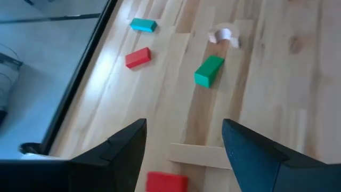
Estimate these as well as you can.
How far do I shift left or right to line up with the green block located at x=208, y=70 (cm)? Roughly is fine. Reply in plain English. It's 6 centimeters right.
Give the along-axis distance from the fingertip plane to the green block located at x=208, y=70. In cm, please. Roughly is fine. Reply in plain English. Roughly 21 centimeters.
